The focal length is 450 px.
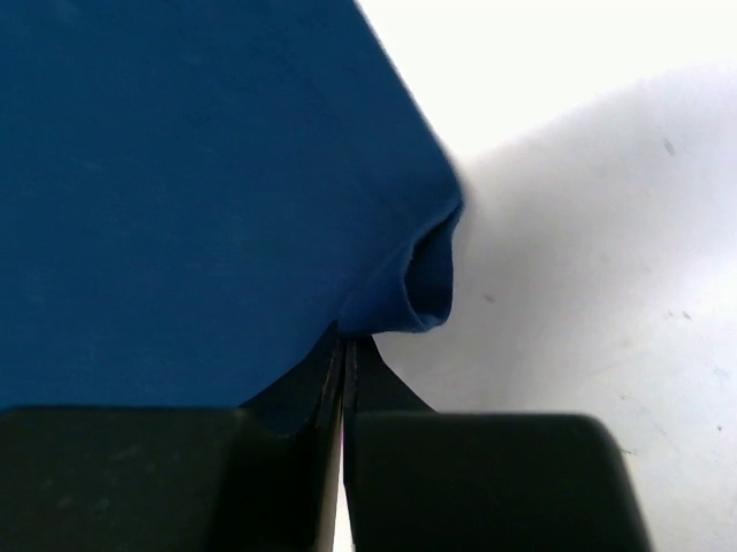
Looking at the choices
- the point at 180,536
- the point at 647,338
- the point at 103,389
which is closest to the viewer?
the point at 180,536

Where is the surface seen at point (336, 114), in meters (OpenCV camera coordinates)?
(-0.011, -0.057, 0.152)

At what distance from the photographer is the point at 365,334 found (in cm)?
13.1

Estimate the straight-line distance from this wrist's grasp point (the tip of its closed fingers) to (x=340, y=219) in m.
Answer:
0.04

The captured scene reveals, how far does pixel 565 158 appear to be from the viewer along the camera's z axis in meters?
0.15

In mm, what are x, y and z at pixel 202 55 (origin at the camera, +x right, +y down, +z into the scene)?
(-56, -77, 151)

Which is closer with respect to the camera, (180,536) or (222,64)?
(180,536)

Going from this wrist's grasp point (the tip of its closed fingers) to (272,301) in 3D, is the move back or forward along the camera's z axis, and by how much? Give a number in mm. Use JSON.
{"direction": "forward", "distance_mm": 27}

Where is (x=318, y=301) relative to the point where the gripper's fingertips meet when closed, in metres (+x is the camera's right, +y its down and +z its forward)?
(-0.013, -0.009, 0.024)

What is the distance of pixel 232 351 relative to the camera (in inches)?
7.29

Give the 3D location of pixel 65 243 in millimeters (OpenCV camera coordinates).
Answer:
(-122, -16, 179)

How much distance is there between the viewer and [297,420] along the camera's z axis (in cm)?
7.1

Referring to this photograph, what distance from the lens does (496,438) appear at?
3.3cm

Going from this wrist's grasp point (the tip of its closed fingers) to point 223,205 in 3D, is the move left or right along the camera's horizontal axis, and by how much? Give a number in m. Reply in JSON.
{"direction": "left", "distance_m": 0.047}

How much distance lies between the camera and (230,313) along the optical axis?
0.590 ft

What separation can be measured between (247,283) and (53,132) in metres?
0.09

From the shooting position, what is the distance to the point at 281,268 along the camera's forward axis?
171 millimetres

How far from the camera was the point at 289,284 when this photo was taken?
17.3cm

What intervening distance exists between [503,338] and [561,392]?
0.105 feet

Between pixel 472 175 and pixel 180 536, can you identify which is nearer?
pixel 180 536

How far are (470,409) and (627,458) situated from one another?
0.213 ft

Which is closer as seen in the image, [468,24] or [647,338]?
[468,24]

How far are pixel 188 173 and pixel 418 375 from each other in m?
0.12

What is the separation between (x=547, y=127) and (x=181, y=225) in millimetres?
135

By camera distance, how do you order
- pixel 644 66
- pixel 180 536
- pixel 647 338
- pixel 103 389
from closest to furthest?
1. pixel 180 536
2. pixel 644 66
3. pixel 647 338
4. pixel 103 389

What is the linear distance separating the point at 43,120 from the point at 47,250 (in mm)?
51

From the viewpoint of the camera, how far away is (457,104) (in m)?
0.15
